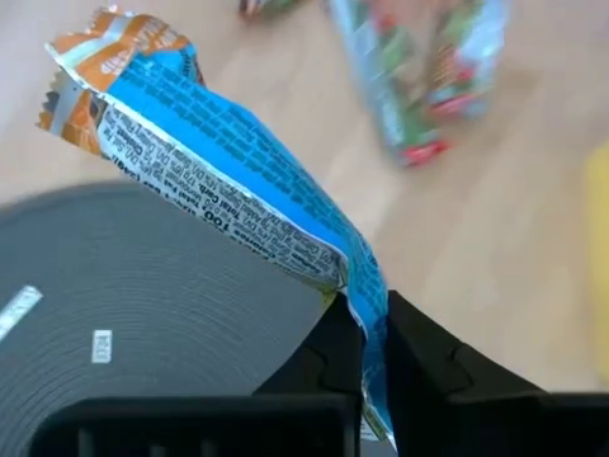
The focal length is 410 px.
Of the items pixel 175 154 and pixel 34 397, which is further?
pixel 34 397

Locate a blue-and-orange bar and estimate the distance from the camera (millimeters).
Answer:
[215,146], 83 millimeters

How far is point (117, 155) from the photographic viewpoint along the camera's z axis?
0.085 metres

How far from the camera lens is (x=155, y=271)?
0.853ft

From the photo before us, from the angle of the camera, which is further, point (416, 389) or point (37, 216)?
point (37, 216)

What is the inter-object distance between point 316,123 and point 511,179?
0.143 metres

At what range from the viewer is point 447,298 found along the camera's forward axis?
271mm

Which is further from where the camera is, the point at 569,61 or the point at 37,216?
the point at 569,61

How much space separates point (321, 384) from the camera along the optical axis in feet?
0.197

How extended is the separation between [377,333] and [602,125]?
11.92 inches

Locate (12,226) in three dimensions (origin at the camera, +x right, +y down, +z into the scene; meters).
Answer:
(-0.179, -0.001, 0.259)

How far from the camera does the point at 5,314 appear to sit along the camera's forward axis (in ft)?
0.831

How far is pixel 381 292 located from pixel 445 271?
0.199 metres

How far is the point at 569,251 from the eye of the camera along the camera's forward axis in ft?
0.917

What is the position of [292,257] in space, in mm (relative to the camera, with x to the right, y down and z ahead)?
(-2, 6, 88)

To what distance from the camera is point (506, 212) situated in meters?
0.280

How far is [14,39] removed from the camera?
274 mm

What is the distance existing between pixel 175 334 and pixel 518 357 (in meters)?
0.226
